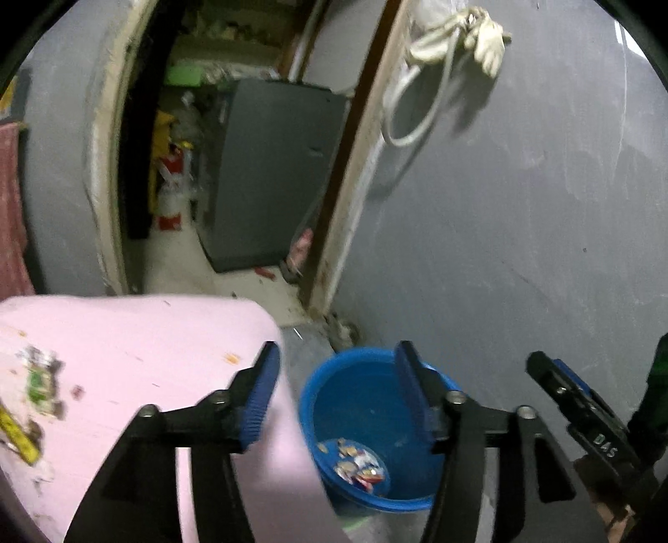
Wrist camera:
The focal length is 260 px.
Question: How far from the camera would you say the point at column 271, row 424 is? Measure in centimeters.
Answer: 16.5

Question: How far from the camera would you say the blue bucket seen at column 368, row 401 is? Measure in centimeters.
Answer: 44.3

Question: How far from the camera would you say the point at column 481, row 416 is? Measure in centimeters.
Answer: 6.3

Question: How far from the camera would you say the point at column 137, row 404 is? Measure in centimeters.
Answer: 13.5

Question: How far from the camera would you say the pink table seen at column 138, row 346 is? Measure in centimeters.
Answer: 17.5

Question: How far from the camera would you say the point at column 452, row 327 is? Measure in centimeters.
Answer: 65.0

